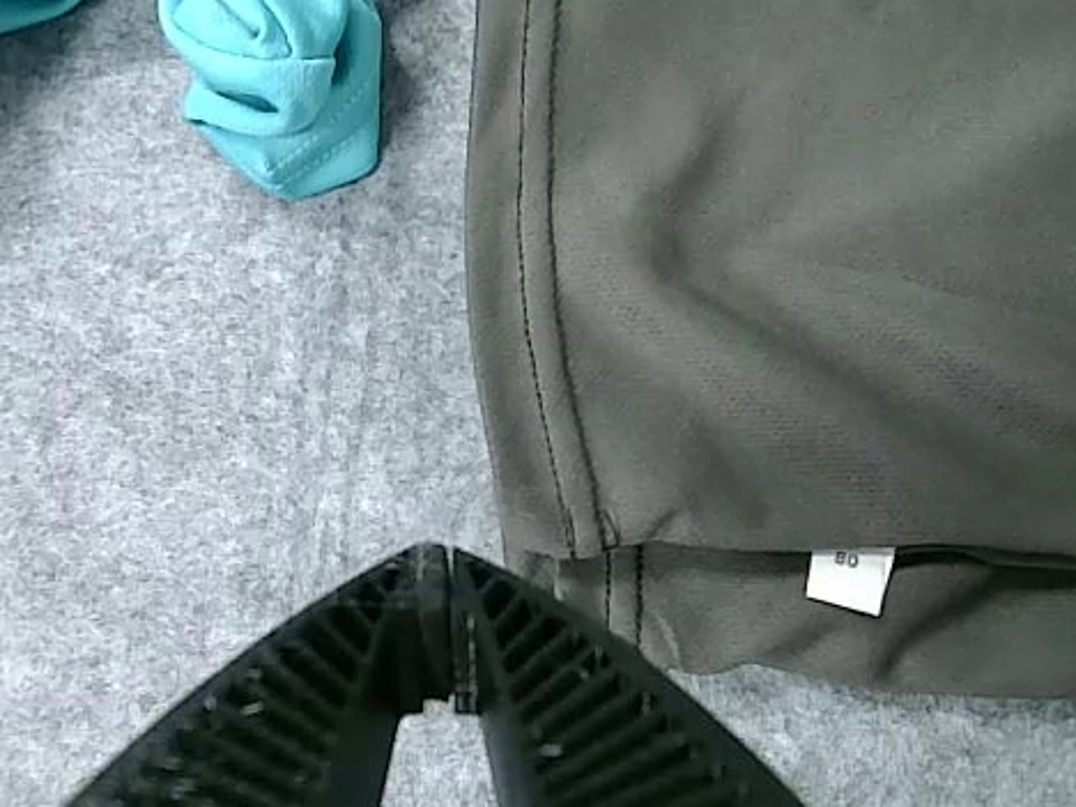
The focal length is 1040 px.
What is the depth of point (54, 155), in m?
0.252
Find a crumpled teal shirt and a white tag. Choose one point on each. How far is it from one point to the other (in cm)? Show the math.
Crumpled teal shirt: at (251, 21), depth ≈ 19.9 cm
White tag: at (849, 580), depth ≈ 21.2 cm
Offset across the image ≈ 16.0 cm
Depth offset = 21.2 - 19.9 = 1.3 cm
Distance = sqrt(offset across the image^2 + depth offset^2) = sqrt(16.0^2 + 1.3^2) = 16.1 cm
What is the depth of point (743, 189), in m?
0.218
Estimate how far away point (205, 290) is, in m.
0.243
